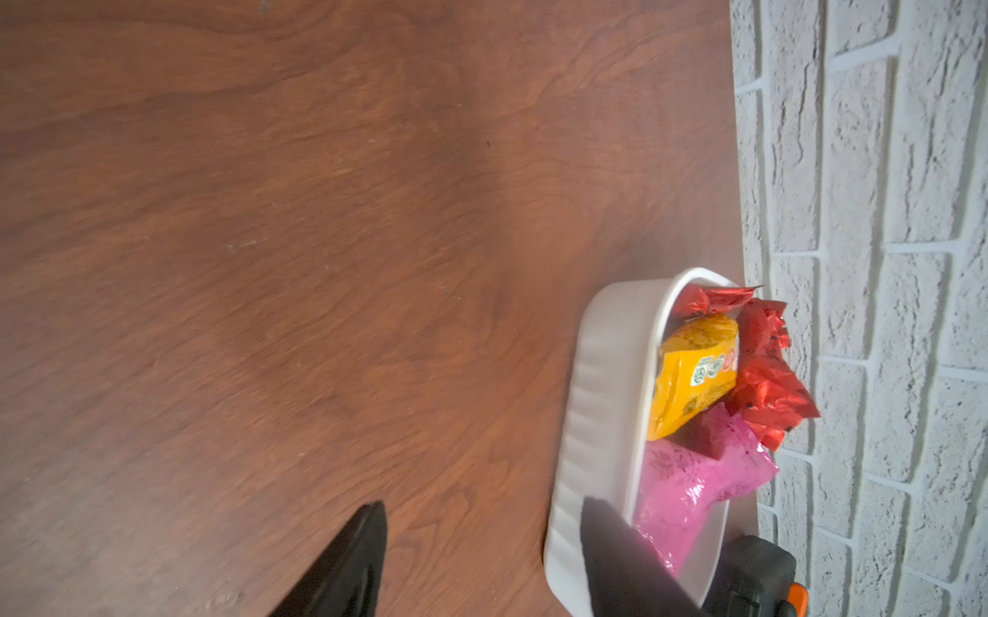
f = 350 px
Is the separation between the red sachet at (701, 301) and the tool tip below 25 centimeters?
Yes.

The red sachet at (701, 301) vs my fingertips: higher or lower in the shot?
Higher.

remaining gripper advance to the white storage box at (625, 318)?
12.4 centimeters.

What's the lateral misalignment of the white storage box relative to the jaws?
Right 8.4 centimeters.

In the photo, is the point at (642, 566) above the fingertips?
No.

